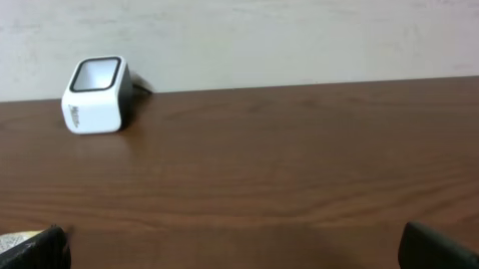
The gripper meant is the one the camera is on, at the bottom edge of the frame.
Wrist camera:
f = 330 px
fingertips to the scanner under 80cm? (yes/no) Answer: Yes.
